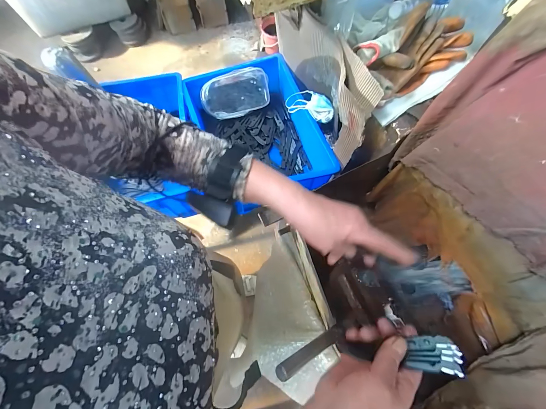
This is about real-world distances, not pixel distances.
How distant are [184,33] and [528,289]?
236.8 centimetres

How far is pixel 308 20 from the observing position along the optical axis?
0.521m

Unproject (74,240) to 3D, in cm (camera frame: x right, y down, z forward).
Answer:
(-12.2, 2.2, 15.4)

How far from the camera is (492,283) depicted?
0.370 metres

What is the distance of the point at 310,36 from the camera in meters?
0.547

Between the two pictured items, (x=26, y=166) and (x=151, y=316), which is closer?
(x=26, y=166)

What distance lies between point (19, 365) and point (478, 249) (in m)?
0.499

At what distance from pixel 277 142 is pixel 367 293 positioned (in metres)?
0.506

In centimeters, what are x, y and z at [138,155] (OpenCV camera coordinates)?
(-15.2, -5.6, 28.2)

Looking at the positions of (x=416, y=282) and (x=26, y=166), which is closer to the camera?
(x=26, y=166)

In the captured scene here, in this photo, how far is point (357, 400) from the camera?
24.0cm

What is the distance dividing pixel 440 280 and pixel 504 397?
180 mm

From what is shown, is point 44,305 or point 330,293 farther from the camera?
point 330,293

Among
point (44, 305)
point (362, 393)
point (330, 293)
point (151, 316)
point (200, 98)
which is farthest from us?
point (200, 98)

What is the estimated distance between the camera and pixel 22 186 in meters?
0.141

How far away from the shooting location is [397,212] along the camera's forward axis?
0.508 meters

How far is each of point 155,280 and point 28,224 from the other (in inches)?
3.11

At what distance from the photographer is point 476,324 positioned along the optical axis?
1.405 ft

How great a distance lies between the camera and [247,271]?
1.241m

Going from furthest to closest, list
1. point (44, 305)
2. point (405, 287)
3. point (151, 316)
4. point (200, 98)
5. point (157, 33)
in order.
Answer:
point (157, 33)
point (200, 98)
point (405, 287)
point (151, 316)
point (44, 305)

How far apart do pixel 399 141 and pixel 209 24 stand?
199.4 centimetres

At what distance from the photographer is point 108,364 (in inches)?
5.88

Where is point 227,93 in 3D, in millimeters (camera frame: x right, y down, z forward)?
(-134, -329, 740)
